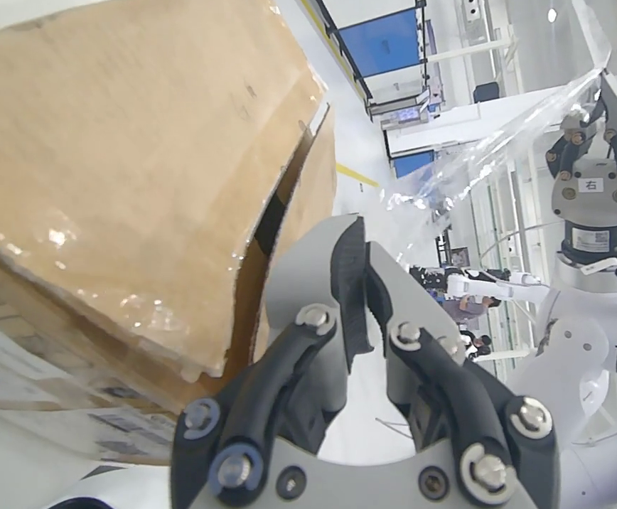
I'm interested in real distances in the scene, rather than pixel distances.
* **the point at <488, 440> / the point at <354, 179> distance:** 400.1 cm.
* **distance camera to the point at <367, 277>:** 11.3 cm.
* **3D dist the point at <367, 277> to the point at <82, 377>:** 11.9 cm.
